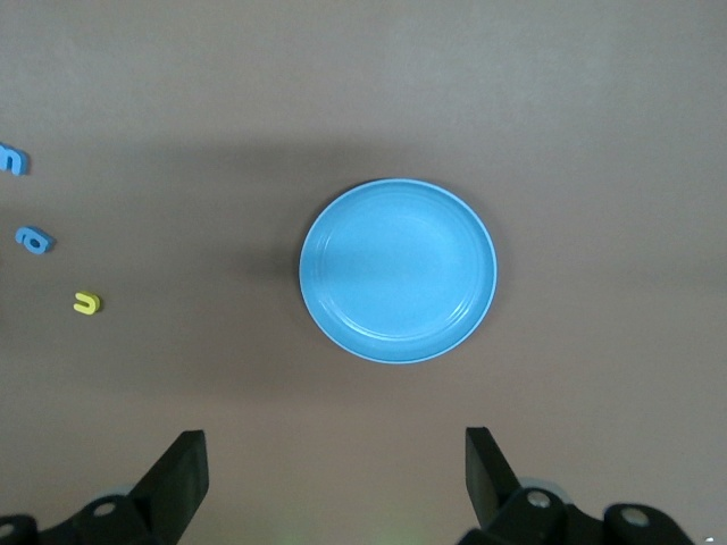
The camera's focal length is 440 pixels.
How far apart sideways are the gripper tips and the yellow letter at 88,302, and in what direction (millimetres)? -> The off-center distance of the yellow letter at 88,302 from the gripper centerline is 299 mm left.
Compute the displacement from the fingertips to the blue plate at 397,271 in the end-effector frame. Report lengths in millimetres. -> The three-part move needed to put the fingertips on the blue plate at 397,271 is 46 mm right, 28 mm up and 300 mm forward.
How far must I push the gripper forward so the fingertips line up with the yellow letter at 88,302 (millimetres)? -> The gripper's remaining advance to be level with the yellow letter at 88,302 is 331 mm.
